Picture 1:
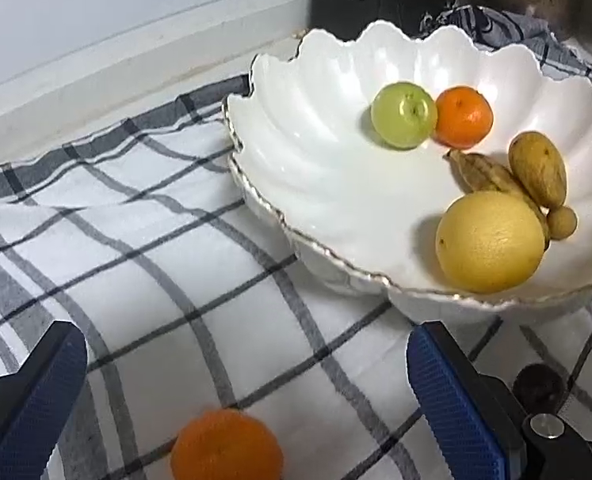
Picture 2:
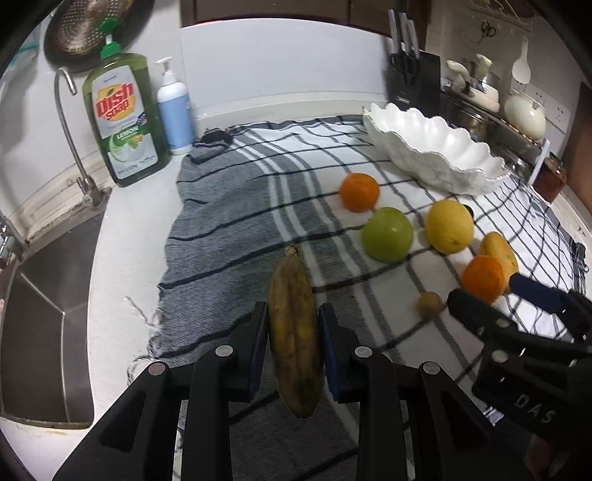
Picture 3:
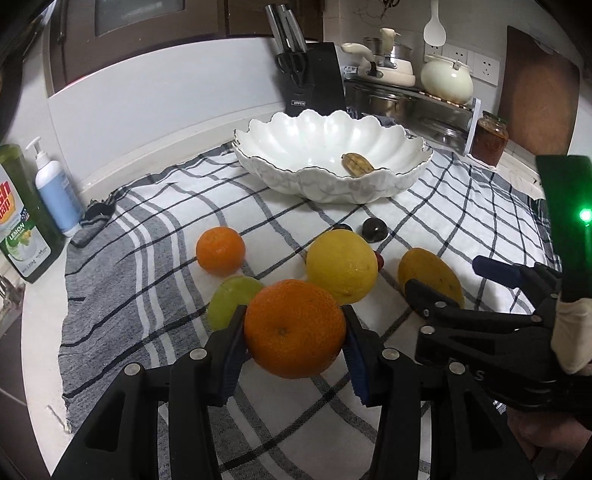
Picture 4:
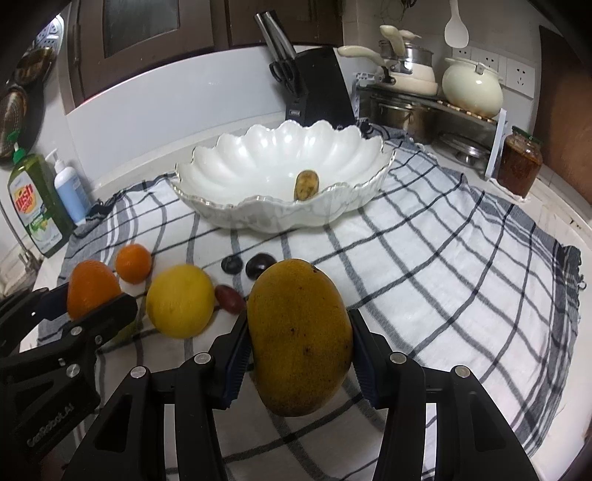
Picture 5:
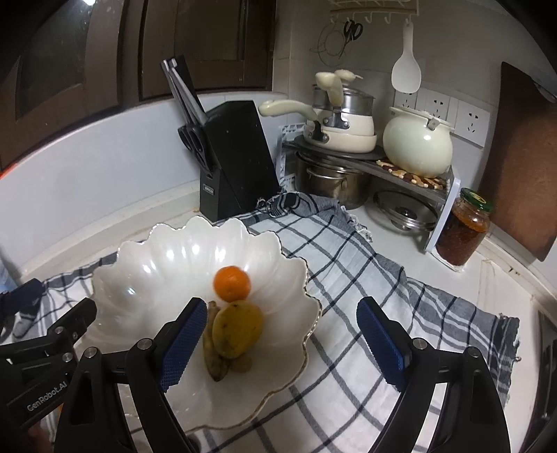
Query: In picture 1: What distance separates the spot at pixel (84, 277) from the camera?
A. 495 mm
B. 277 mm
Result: B
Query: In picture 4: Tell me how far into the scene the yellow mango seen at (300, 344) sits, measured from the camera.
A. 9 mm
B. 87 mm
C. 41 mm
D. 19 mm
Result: B
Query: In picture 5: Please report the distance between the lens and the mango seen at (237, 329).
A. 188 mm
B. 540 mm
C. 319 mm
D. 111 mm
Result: A
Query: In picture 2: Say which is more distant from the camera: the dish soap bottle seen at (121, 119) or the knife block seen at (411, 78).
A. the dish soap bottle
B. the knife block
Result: B
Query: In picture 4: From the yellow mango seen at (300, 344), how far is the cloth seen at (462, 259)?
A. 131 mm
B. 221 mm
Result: B
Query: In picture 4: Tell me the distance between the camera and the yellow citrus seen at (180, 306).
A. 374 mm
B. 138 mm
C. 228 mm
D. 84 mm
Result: B
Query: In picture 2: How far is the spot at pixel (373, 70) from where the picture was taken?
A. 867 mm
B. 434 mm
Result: B
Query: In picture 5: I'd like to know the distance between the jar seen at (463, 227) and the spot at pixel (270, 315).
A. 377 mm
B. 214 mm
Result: A
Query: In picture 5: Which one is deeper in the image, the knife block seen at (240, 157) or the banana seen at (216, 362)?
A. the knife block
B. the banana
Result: A
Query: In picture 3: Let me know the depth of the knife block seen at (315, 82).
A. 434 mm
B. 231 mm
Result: A
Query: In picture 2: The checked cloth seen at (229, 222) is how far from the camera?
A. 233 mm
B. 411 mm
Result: A
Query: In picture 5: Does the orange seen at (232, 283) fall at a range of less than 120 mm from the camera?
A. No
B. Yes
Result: A
